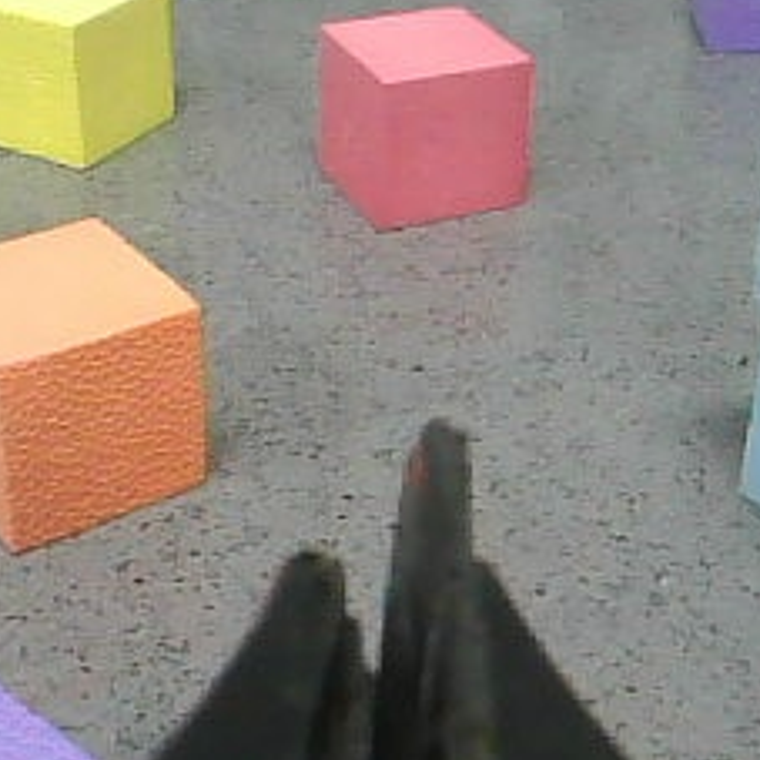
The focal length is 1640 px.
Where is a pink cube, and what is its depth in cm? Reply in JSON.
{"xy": [426, 95], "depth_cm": 58.6}
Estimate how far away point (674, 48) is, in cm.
78.0
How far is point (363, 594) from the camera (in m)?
0.43
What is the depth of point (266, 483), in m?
0.47
